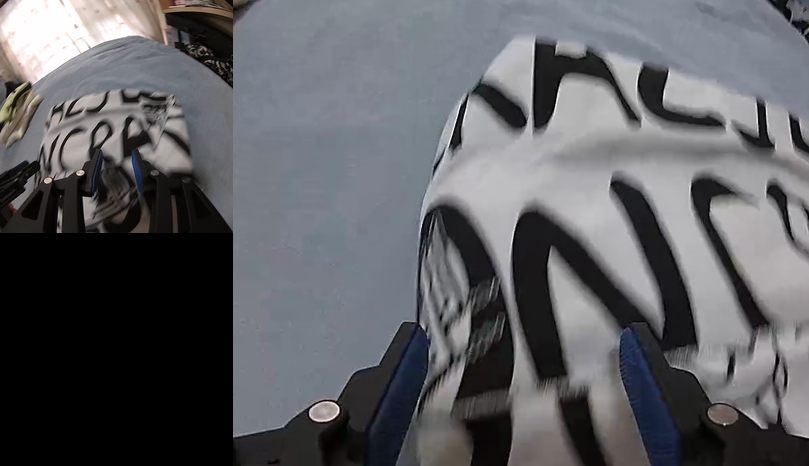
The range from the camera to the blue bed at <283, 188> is 203 millimetres.
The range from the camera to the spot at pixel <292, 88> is 250 millimetres.
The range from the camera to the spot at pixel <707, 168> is 186 millimetres.
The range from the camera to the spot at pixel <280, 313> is 163 millimetres.
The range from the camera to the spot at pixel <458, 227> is 163 millimetres.
